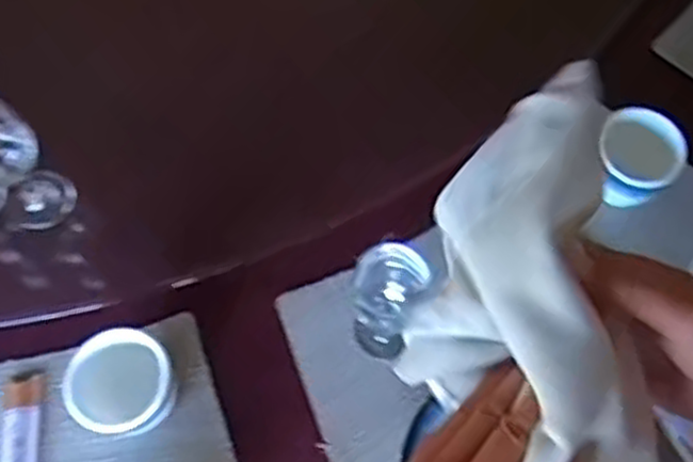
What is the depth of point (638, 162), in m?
0.655
